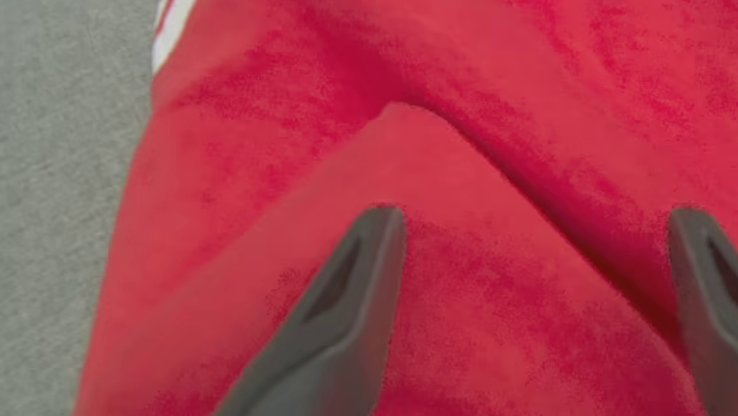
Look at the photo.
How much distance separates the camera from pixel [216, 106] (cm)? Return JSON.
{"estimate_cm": 15.6}

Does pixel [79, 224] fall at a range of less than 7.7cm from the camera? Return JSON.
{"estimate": false}

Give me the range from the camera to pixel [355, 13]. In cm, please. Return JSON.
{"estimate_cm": 14.6}

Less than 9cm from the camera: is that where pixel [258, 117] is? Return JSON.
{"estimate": false}

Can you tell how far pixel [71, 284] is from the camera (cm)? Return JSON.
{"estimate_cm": 15.5}

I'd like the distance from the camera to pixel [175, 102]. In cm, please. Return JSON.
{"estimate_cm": 15.7}

